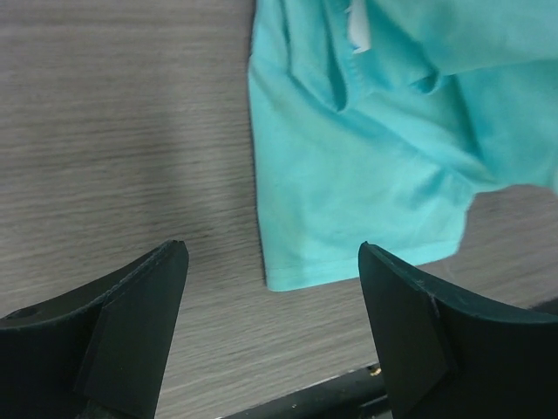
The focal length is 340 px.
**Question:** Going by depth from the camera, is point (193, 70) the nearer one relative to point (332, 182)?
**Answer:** Yes.

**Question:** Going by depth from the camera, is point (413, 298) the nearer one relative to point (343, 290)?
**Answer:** Yes.

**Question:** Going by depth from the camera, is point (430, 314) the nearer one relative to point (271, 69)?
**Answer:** Yes.

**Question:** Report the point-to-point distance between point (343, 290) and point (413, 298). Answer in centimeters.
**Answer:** Around 14.2 cm.

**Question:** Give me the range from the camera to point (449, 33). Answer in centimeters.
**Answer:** Around 17.1 cm.

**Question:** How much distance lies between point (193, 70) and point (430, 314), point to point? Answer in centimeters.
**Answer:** Around 16.2 cm.

